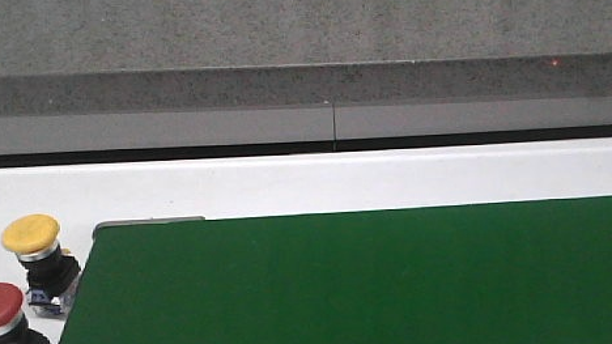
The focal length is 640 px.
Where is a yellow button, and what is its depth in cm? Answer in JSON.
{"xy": [32, 233], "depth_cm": 45.2}
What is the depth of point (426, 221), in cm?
46.2
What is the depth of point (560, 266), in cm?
42.7
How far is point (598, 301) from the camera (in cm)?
40.3
